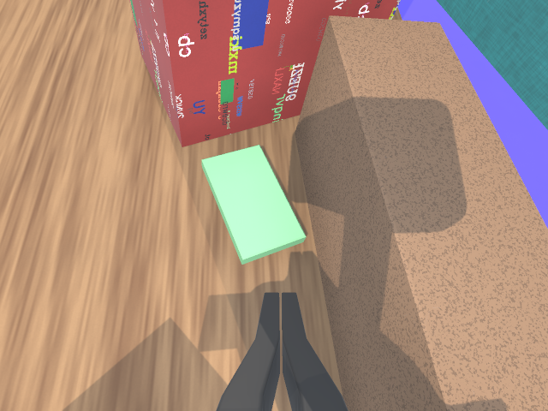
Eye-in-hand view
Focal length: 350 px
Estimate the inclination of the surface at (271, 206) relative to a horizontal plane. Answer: 0°
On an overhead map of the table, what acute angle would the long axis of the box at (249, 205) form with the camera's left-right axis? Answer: 66°
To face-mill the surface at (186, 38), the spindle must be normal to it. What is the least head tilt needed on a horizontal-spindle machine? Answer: 0°
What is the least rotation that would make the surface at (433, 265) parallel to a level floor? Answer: 0°
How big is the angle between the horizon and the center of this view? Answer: 60°
